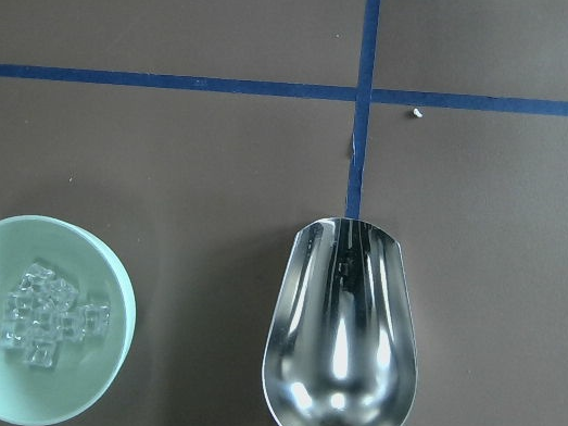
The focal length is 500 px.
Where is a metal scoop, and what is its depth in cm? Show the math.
Pixel: (340, 359)
Edges: (268, 333), (413, 333)
Apparent size = 413 - 268 = 145 px
Actual size: about 9.4 cm
Distance = focal length * actual size / apparent size = 500 * 9.4 / 145 = 32.4 cm
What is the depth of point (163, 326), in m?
0.371
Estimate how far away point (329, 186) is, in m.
0.361
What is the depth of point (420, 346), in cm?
35.1
